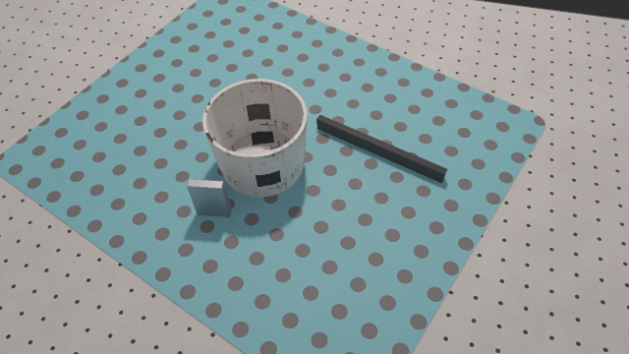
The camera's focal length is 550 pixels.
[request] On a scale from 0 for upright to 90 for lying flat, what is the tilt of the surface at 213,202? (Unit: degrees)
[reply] 0 degrees
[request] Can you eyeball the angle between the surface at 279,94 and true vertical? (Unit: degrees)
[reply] 3 degrees
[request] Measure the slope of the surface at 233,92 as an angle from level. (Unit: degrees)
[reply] 86 degrees
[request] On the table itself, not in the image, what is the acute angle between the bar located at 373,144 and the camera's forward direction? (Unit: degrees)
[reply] 57 degrees
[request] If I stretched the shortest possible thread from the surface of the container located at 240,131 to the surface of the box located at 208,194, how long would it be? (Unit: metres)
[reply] 0.019 m
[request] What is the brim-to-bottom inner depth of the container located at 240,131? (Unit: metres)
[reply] 0.078 m
